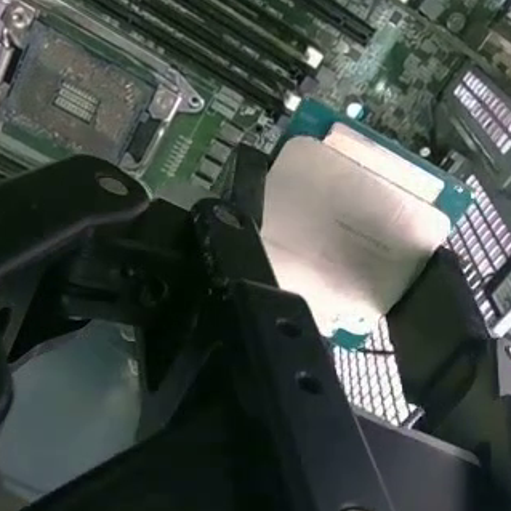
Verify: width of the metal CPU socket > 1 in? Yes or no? yes
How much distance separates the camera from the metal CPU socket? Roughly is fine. 12 in
